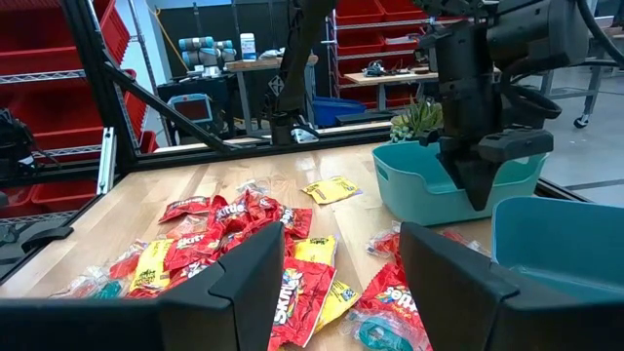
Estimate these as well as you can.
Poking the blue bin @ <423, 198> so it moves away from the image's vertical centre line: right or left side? left
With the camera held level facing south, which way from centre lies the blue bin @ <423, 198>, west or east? west
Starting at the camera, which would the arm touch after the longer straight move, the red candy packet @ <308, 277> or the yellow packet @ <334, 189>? the yellow packet
